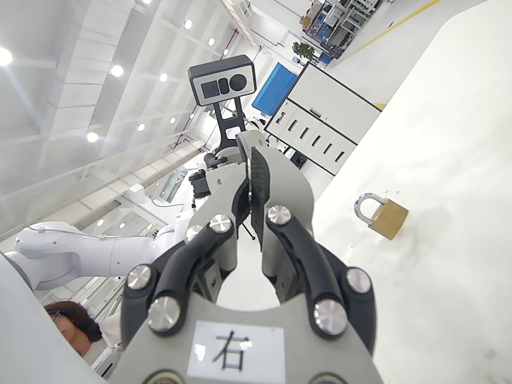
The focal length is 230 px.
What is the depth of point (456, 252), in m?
0.190
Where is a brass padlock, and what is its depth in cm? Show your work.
Pixel: (388, 216)
Endpoints: (370, 228), (387, 198)
Span in pixels = sqrt((387 - 370)^2 + (228 - 198)^2) = 34 px
Actual span: about 4.2 cm
Depth = focal length * actual span / span in pixels = 230 * 4.2 / 34 = 28.4 cm
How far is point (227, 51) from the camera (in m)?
6.065
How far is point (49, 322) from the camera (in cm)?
34.5
